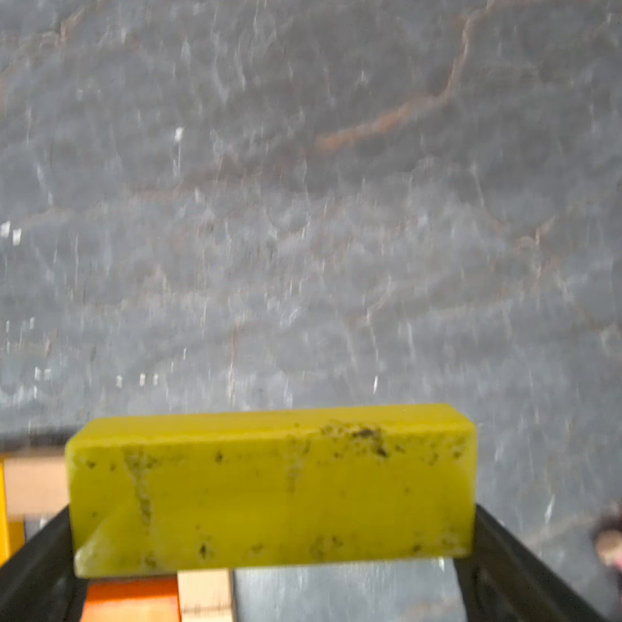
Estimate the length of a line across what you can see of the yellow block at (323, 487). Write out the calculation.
True size ~ 7.4 cm
Edge pixels: (71, 499), (476, 481)
Size in pixels = sqrt((476 - 71)**2 + (499 - 481)**2) = 405 px
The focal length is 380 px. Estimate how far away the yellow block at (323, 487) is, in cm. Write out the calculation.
Distance = focal length * true size / size in pixels = 380 * 7.4 / 405 = 6.9 cm
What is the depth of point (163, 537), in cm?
7.0
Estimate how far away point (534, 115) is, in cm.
22.0
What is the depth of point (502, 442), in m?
0.228
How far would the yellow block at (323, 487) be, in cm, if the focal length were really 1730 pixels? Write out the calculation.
Distance = focal length * true size / size in pixels = 1730 * 7.4 / 405 = 31.6 cm
